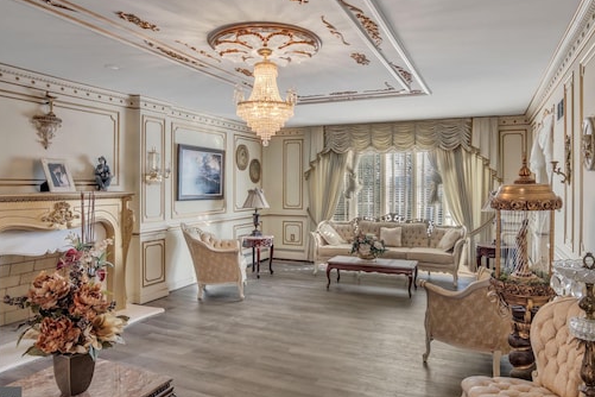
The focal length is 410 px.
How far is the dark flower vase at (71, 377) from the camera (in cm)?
187.3
